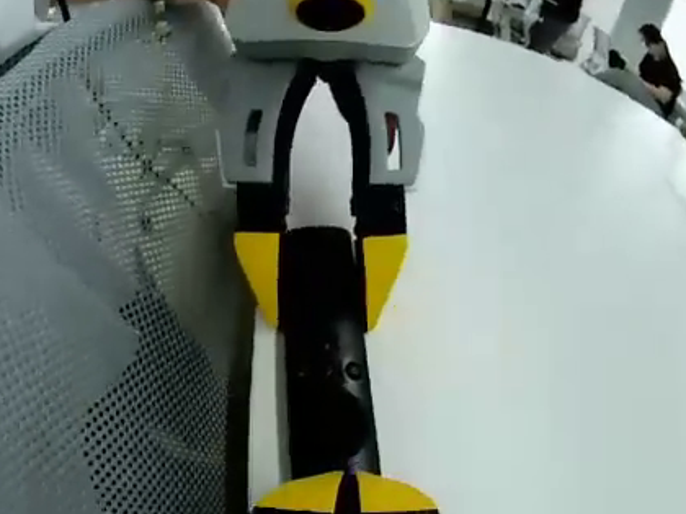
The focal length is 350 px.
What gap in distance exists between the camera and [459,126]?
0.310m

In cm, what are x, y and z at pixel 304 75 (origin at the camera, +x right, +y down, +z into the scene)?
(-1.7, -8.0, 13.6)

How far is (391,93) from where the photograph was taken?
13.5cm

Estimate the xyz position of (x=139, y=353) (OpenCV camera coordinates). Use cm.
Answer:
(-10.2, 4.5, 14.6)

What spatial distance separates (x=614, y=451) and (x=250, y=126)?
0.263m

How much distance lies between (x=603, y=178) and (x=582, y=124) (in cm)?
14.5

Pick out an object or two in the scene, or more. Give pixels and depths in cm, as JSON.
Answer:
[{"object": "remote control", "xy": [319, 369], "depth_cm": 14.1}]

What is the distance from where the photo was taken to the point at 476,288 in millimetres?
195

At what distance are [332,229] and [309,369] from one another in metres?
0.079

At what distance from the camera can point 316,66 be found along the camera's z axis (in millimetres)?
134

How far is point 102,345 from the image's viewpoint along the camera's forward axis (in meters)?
0.129

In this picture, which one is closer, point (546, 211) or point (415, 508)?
point (415, 508)

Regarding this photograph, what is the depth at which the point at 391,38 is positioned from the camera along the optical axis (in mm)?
105

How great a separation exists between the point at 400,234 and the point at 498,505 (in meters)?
0.138

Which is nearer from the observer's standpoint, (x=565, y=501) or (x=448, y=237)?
(x=565, y=501)

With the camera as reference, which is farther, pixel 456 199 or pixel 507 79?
pixel 507 79

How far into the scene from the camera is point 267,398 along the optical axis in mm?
147

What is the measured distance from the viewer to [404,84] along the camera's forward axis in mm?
133
